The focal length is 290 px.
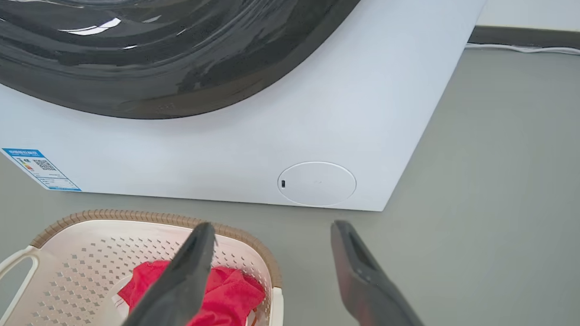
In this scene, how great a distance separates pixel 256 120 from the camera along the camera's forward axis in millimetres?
353

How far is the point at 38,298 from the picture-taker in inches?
12.09

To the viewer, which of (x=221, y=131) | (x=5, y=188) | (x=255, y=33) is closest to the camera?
(x=255, y=33)

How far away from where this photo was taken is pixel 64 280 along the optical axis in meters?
0.342

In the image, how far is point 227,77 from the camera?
285 mm

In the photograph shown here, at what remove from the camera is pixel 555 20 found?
0.858 metres

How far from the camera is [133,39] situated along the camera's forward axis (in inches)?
10.67

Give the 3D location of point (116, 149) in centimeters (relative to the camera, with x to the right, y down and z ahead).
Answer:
(-24.9, -2.0, 41.0)

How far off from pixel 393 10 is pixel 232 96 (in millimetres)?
155

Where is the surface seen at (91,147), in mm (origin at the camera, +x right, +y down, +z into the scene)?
(-288, -23, 412)

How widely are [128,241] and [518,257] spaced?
1.906 feet

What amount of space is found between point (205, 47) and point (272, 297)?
0.239m

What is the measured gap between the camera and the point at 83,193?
1.796 ft

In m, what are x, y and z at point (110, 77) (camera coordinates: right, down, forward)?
(-0.176, -0.084, 0.288)

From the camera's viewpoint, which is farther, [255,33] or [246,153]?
[246,153]

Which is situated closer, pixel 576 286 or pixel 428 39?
pixel 428 39

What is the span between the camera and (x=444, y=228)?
0.490 m

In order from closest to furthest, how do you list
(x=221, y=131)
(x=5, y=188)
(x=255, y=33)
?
(x=255, y=33) → (x=221, y=131) → (x=5, y=188)

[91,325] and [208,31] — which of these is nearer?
[208,31]

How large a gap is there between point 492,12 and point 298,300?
35.37 inches

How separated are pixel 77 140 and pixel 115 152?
5.3 cm

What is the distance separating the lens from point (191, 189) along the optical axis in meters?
0.476

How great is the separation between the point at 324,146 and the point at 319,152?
0.56 inches
